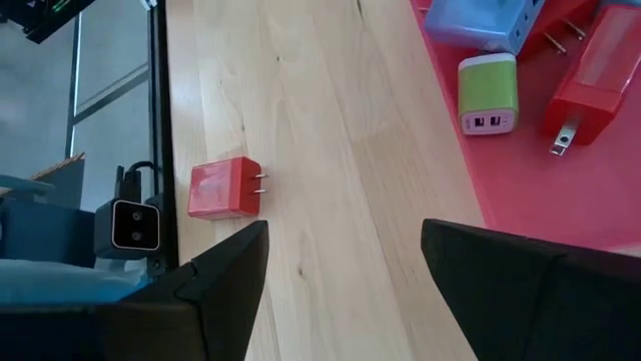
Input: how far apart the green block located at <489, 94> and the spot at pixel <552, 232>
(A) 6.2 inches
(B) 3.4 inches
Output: (B)
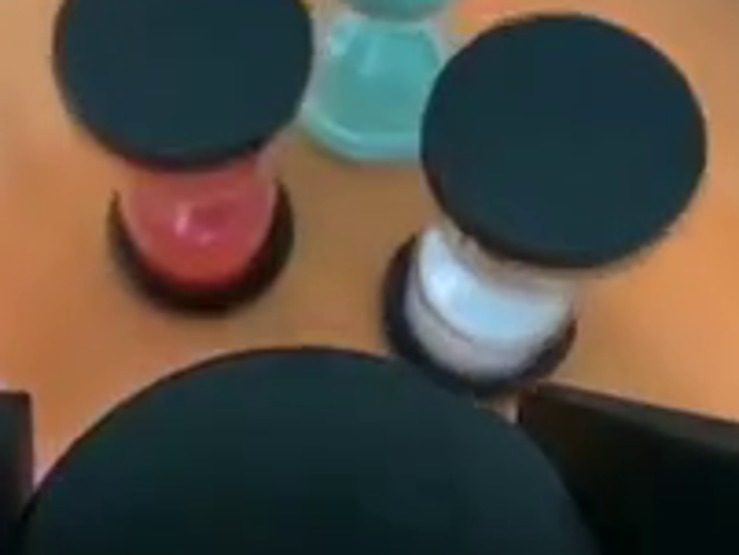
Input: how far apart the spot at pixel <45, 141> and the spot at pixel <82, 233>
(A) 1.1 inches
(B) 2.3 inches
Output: (A)
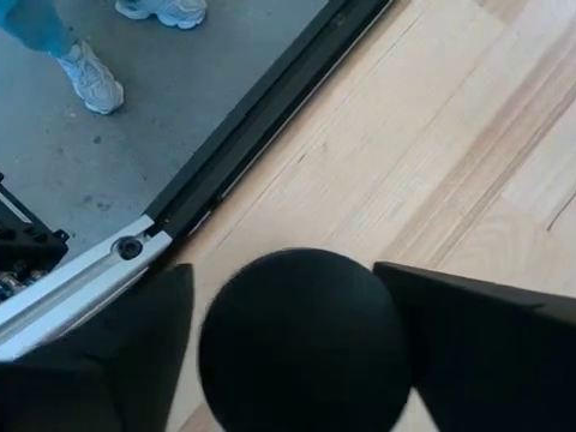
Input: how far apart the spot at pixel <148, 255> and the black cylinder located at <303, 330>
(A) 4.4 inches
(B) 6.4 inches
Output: (A)
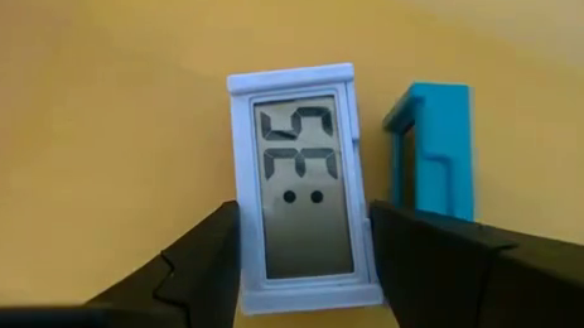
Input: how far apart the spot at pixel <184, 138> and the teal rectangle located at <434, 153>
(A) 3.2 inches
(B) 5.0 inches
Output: (A)
